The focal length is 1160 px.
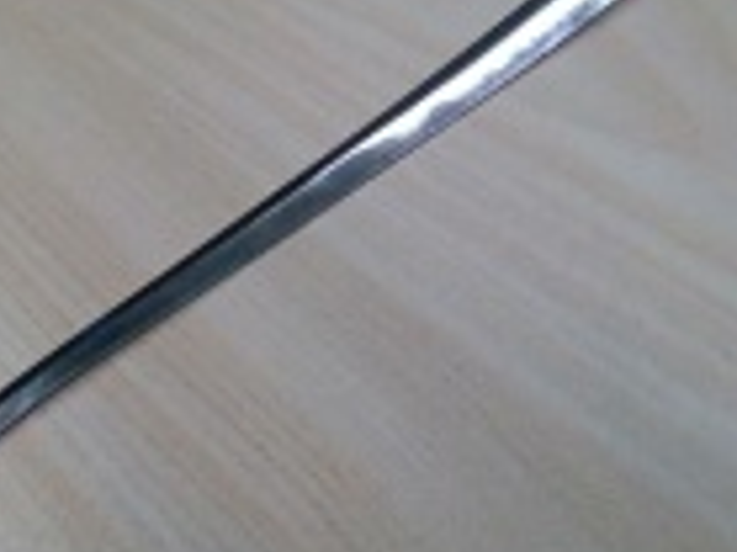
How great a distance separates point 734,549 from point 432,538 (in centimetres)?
3.8

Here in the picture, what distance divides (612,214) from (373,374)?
44 mm

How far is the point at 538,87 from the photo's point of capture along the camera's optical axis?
7.50 inches

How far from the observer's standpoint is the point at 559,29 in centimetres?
19.6

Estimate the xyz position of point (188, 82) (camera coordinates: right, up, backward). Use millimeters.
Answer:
(-31, 33, -196)

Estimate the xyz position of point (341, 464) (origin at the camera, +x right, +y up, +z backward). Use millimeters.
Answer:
(-4, -26, -158)

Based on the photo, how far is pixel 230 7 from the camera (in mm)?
205

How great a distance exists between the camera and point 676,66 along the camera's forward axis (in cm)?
19.1

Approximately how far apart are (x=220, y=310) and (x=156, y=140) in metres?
0.035

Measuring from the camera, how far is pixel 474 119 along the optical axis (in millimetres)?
188

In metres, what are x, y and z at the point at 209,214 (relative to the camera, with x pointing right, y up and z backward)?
(-0.026, 0.010, -0.181)

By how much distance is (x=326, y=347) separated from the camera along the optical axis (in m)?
0.168

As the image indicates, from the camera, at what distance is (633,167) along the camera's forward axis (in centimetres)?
18.1

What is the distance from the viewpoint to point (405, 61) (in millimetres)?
196

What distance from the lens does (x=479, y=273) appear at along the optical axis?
173mm

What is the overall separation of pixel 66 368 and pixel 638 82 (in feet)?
0.331

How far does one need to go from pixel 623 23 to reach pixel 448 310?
6.2cm
